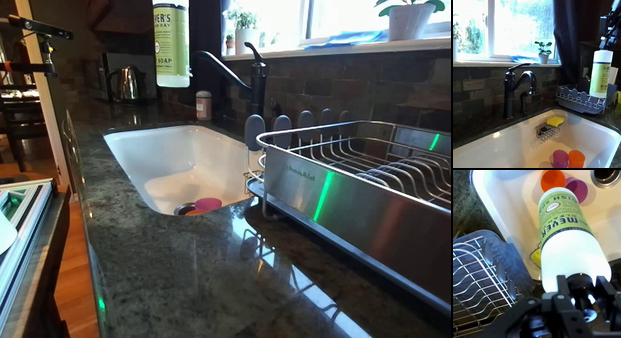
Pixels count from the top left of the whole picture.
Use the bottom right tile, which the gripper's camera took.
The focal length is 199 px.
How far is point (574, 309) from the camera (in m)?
0.108
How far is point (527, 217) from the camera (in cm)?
73.0
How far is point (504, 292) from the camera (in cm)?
57.5
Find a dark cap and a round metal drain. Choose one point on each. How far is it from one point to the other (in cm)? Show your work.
Dark cap: pixel (581, 281), depth ≈ 16.1 cm
Round metal drain: pixel (607, 182), depth ≈ 69.3 cm
Difference across the image ≈ 36.5 cm
Depth difference = 69.3 - 16.1 = 53.2 cm
Distance = sqrt(difference across the image^2 + depth difference^2) = sqrt(36.5^2 + 53.2^2) = 64.5 cm
